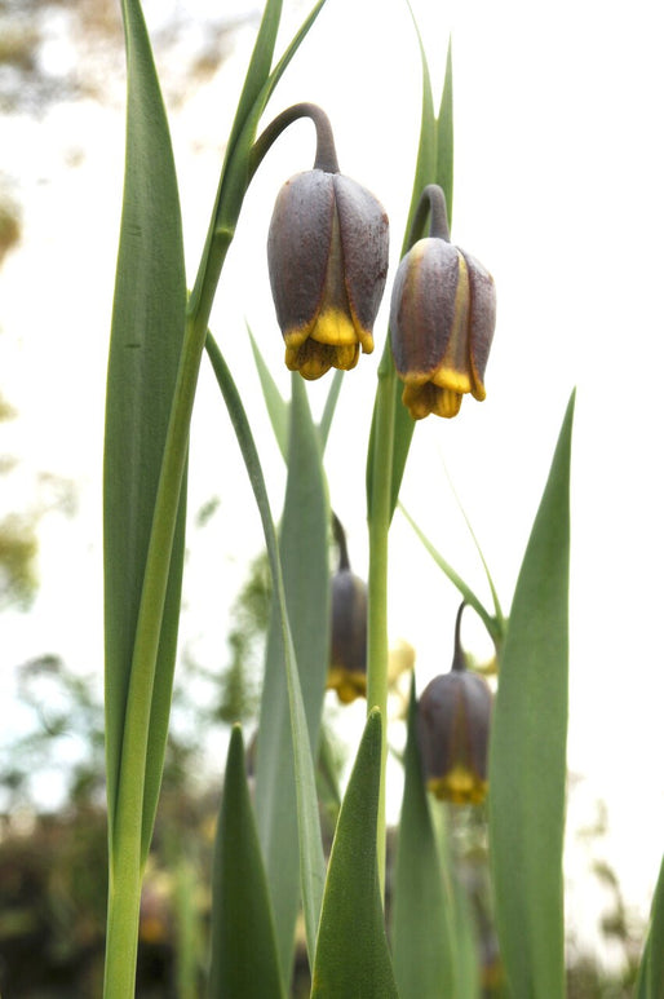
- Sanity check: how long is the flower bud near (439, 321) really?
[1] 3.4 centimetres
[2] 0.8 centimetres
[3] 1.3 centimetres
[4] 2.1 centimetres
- [1] 3.4 centimetres
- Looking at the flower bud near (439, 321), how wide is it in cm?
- 1.6 centimetres.
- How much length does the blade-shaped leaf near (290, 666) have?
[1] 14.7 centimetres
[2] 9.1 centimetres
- [2] 9.1 centimetres
